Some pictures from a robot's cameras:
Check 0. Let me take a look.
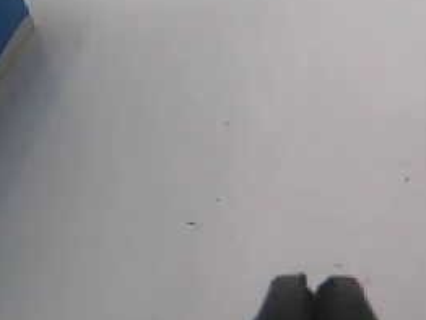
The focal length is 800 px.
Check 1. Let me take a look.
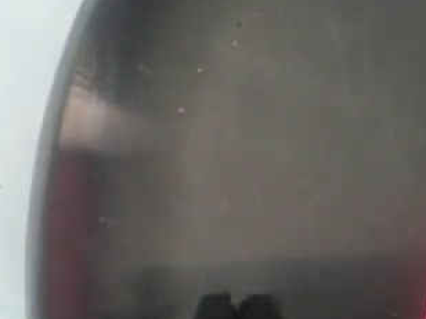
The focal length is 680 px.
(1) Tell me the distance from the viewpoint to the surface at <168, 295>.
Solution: Estimated at 14.6 cm.
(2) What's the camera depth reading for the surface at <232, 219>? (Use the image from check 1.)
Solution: Close to 14.8 cm.
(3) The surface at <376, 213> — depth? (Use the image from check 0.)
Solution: Maybe 31.7 cm.
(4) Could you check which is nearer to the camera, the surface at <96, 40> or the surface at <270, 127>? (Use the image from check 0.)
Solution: The surface at <270, 127> is in front.
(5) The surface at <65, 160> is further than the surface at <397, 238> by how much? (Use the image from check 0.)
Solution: Something like 7.1 cm.
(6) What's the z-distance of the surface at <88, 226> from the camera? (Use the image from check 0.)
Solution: Roughly 34.3 cm from the viewpoint.
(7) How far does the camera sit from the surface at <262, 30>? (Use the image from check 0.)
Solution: Maybe 42.7 cm.
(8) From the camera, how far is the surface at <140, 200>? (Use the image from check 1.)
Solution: The camera is 14.8 cm from the surface at <140, 200>.
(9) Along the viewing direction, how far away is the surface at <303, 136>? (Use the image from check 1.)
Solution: I'd estimate 14.9 cm.
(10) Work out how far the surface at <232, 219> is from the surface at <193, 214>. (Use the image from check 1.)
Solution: Looks like 0.9 cm.
